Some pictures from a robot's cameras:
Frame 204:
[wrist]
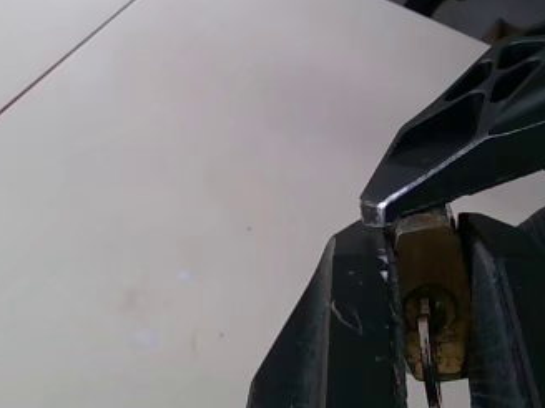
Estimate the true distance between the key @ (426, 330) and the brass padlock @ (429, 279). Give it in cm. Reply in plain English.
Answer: Just about 0.7 centimetres.
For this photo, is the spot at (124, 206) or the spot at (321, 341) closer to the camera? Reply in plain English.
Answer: Should be the spot at (321, 341).
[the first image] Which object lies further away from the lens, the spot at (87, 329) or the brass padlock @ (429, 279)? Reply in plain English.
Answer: The spot at (87, 329) is farther.
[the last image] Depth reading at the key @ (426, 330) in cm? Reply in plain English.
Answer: The key @ (426, 330) sits about 8.7 centimetres away.
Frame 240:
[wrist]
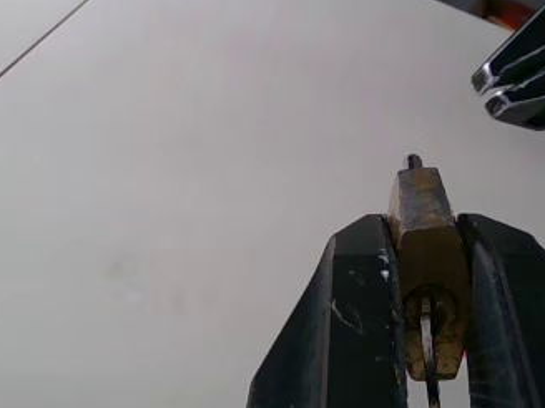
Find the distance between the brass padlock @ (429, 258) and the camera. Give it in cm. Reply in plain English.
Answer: That's 8.7 centimetres.
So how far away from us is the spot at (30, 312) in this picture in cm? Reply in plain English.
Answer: Somewhere near 23.5 centimetres.
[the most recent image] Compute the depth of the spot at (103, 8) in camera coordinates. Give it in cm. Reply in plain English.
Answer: 40.2 centimetres, roughly.
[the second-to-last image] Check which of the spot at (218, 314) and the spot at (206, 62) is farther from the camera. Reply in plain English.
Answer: Farther: the spot at (206, 62)
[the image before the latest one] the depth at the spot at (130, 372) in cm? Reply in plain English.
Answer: 22.9 centimetres from the camera.
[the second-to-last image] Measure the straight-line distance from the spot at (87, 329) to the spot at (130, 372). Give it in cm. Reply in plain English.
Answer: roughly 2.3 centimetres
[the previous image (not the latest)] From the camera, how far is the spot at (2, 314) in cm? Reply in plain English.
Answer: It's roughly 23.2 centimetres from the lens.
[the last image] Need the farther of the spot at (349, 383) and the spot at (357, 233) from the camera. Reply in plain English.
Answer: The farther one is the spot at (357, 233).
